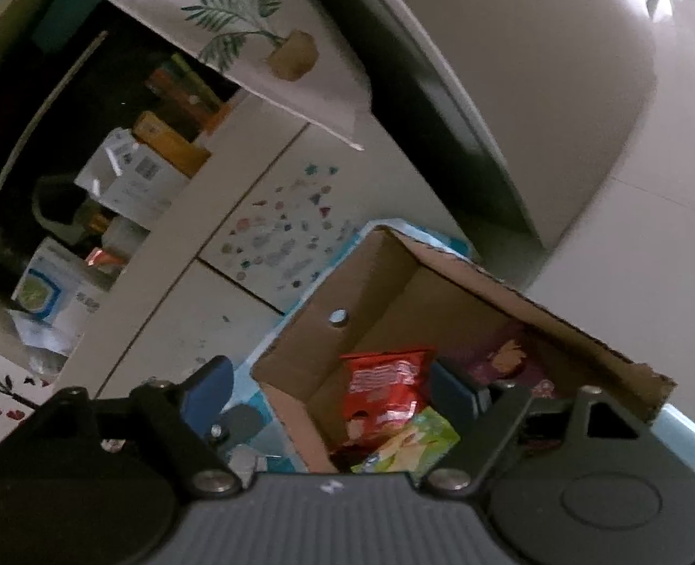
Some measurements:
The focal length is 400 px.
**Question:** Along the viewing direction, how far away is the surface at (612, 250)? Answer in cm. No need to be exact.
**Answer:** about 54 centimeters

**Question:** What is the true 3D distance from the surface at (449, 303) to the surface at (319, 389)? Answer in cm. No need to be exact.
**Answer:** about 15 centimeters

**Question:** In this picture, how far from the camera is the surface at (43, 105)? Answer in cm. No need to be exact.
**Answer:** about 31 centimeters

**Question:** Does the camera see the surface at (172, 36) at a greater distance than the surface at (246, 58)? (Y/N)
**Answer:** N

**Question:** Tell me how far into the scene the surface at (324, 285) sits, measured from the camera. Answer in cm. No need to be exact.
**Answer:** about 37 centimeters

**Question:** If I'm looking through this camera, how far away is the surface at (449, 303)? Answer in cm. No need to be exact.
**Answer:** about 35 centimeters

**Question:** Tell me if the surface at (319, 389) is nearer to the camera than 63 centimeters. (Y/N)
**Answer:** Y

